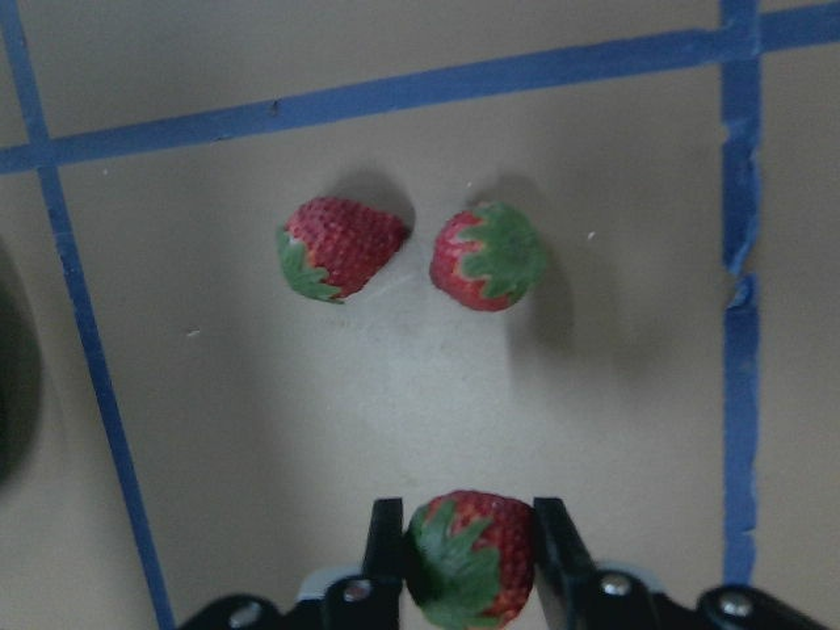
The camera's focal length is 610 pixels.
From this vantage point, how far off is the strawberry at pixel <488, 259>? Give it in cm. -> It's about 16.3 centimetres away.
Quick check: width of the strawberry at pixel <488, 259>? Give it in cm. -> Looks like 2.9 centimetres.
